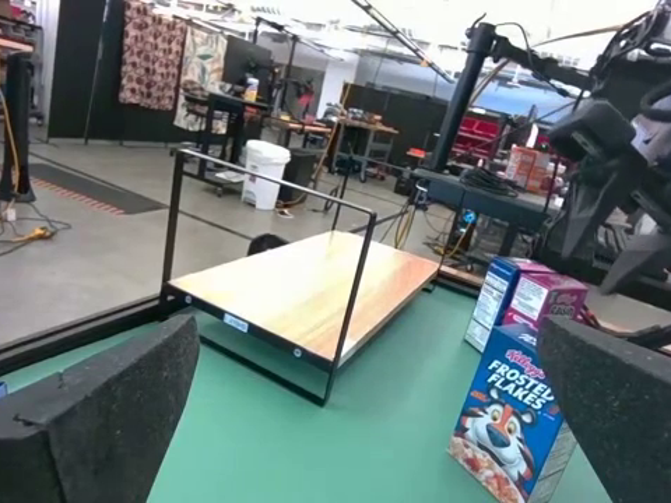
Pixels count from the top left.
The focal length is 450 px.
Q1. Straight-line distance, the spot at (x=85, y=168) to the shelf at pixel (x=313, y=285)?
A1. 12.9 ft

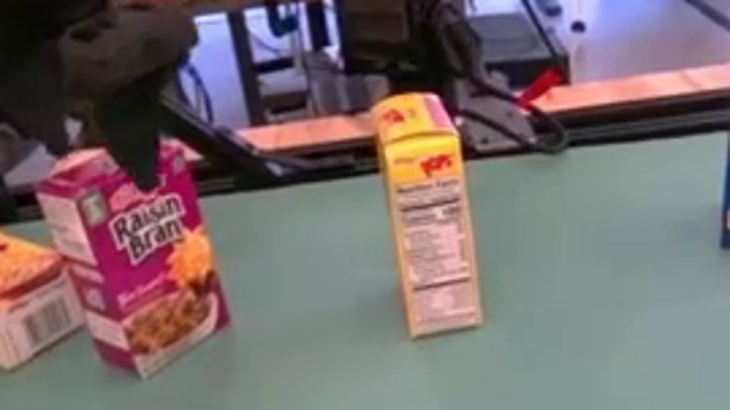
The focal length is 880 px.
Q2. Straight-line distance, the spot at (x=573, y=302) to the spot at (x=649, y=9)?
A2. 11.4 ft

